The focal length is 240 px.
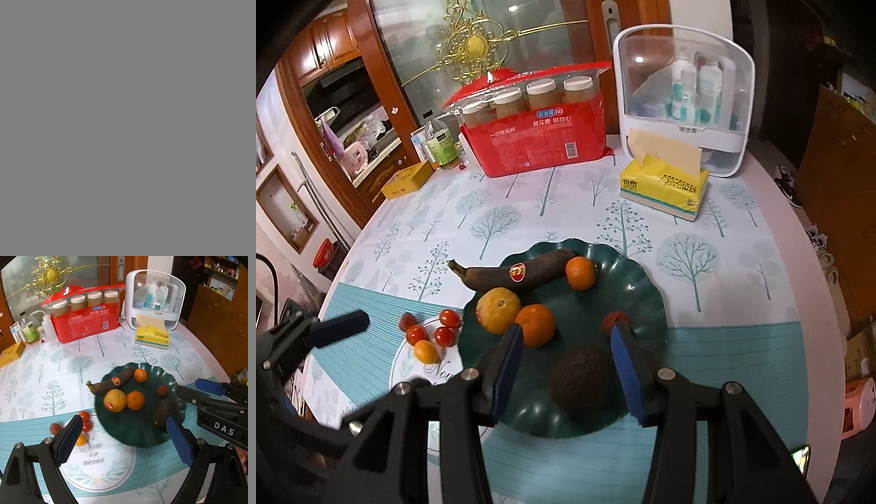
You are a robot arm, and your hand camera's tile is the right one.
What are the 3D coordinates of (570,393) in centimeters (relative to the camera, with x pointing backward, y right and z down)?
(-18.1, 0.2, 10.8)

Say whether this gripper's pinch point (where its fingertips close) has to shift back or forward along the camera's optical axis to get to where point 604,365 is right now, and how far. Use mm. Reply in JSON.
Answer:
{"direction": "forward", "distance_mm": 58}

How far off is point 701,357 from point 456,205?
52.8 centimetres

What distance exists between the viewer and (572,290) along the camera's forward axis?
0.29 m

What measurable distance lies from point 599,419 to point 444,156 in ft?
2.33

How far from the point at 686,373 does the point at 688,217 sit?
231 mm

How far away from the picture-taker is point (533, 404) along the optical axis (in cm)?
21.8

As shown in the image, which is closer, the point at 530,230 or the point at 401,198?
the point at 530,230

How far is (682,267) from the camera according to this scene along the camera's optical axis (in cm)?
29.2

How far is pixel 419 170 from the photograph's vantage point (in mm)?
572

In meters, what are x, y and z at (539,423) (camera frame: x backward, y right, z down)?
(-0.197, -0.027, 0.156)

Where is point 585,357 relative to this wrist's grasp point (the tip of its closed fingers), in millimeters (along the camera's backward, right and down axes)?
(-63, 15, 41)

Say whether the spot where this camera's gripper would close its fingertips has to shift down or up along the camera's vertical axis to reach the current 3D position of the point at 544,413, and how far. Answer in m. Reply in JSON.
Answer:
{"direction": "down", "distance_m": 0.114}

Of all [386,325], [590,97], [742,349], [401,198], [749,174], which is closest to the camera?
[742,349]

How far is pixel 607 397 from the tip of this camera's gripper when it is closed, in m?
0.10

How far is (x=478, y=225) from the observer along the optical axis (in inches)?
16.33

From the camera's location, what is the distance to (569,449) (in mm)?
191

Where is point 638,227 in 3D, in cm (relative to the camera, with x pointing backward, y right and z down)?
(-34.6, 10.8, -6.0)

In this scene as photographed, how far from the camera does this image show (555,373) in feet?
0.65

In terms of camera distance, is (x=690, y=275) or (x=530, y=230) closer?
(x=690, y=275)

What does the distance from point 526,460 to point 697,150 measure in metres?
0.51

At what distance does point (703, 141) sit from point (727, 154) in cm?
7.4

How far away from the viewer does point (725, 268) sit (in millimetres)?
277

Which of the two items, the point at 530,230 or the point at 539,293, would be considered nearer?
the point at 539,293

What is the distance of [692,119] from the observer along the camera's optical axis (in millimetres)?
309

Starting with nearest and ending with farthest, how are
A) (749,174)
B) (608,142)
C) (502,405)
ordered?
1. (502,405)
2. (749,174)
3. (608,142)

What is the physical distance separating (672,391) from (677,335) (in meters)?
0.20
